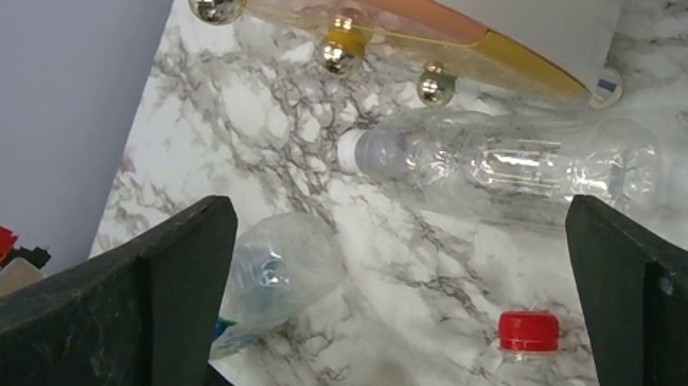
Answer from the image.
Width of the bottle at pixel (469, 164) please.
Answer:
6.7 cm
